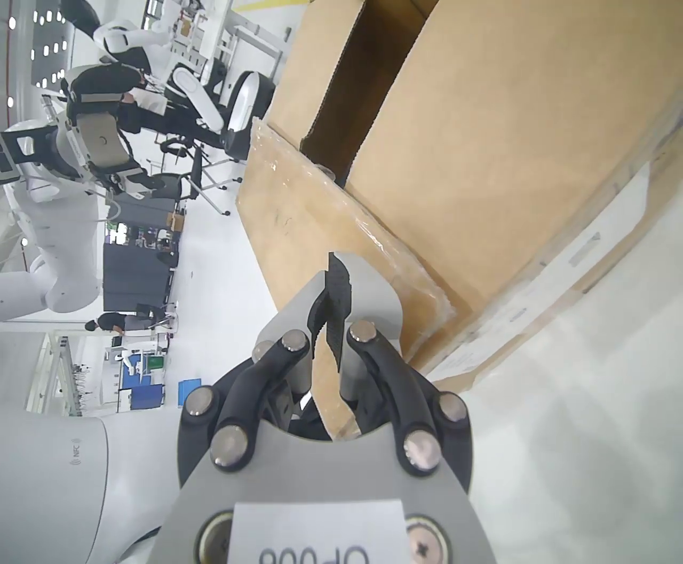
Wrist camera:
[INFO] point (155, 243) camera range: 425.1 cm.
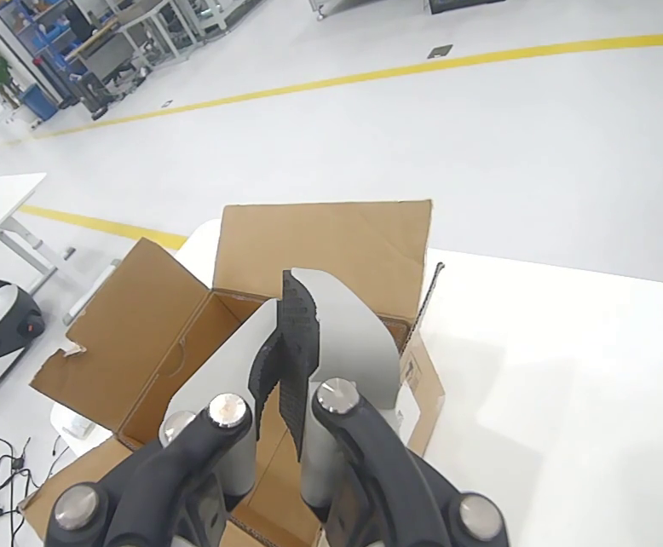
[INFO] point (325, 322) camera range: 10.0 cm.
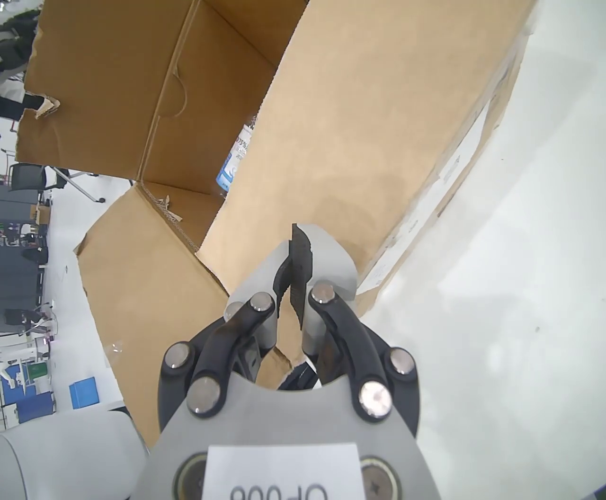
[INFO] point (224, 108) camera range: 31.5 cm.
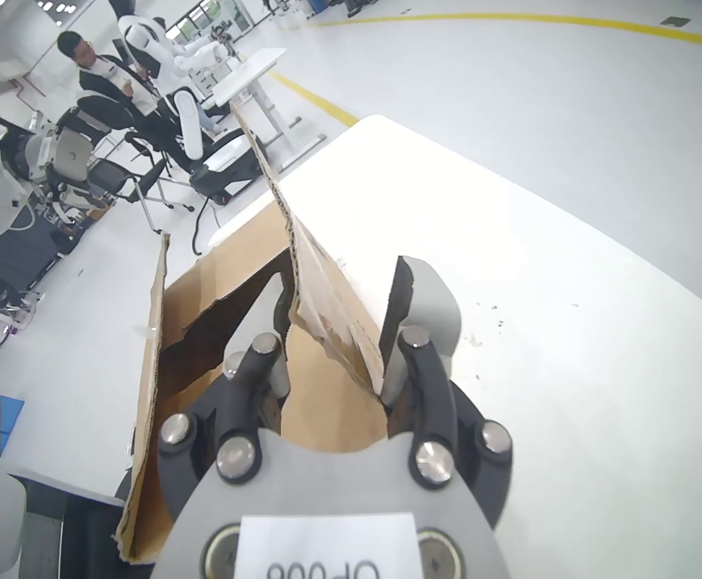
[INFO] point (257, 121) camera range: 276.2 cm.
